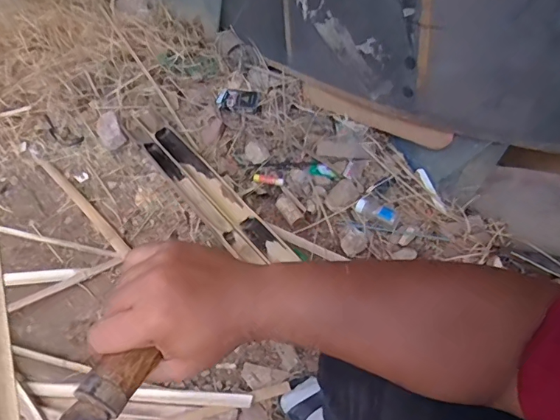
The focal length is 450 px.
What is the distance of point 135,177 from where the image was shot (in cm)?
116.4

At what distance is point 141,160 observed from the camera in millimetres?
1183

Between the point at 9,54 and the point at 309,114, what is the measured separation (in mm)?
872

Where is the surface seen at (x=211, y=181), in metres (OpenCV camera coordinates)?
(-0.160, -0.067, 1.071)

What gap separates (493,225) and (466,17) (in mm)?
435

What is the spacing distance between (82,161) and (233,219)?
0.492 metres

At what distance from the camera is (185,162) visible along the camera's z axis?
3.668ft

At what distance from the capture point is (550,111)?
82.5 cm

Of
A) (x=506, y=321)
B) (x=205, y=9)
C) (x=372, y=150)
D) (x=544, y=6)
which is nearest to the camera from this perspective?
(x=506, y=321)

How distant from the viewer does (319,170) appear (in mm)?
1067

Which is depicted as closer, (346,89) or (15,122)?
(346,89)

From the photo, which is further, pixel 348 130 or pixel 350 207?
pixel 348 130

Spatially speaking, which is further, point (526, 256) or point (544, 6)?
point (526, 256)

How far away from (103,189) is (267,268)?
925 millimetres

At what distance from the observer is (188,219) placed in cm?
107.8

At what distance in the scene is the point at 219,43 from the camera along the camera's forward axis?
135.6 centimetres

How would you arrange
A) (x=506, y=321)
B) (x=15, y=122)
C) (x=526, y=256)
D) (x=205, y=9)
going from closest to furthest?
1. (x=506, y=321)
2. (x=526, y=256)
3. (x=15, y=122)
4. (x=205, y=9)

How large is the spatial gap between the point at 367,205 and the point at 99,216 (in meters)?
0.636

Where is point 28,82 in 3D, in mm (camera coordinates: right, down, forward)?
(-696, -354, 1283)

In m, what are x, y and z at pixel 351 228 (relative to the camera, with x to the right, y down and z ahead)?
(0.157, 0.041, 0.969)

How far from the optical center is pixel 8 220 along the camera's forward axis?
3.727ft

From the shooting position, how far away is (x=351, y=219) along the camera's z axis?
3.281ft

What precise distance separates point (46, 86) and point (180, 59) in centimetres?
37.7
